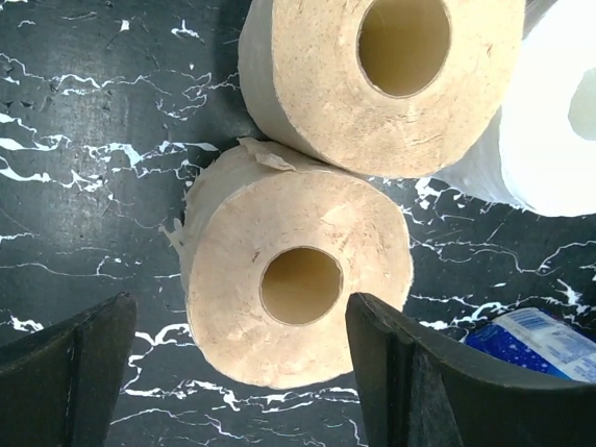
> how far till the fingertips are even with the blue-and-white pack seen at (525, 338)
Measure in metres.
0.066 metres
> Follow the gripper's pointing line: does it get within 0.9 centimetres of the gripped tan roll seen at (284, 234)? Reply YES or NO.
NO
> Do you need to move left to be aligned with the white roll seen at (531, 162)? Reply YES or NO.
NO
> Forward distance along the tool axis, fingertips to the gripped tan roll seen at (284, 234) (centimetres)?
4.0 centimetres
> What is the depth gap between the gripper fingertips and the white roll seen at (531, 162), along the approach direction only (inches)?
2.9 inches
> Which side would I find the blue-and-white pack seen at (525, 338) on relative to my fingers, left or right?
Right
